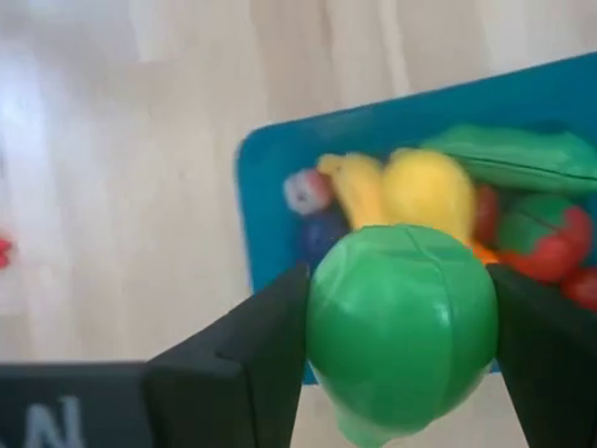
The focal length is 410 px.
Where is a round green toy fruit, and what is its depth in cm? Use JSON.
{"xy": [401, 312], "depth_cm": 8.5}
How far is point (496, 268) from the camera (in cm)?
9.9
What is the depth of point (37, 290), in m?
0.322
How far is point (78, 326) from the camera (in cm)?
31.7
